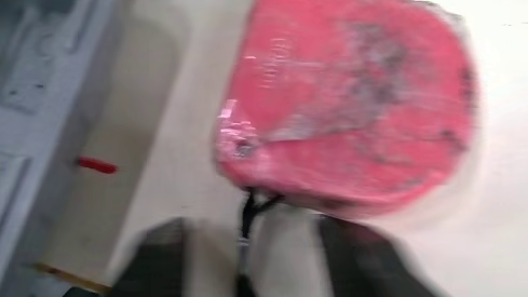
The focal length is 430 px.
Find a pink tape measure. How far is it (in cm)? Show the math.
Pixel: (346, 120)
Edge pixels: (233, 70), (471, 133)
Size in pixels = √((471 − 233)² + (133 − 70)²) = 246 px
True size ≈ 5.4 cm
Distance = focal length × true size ÷ size in pixels = 430 × 5.4 ÷ 246 = 9.4 cm
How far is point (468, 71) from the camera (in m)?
0.095
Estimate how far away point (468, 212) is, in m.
0.105
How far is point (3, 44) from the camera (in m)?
0.109
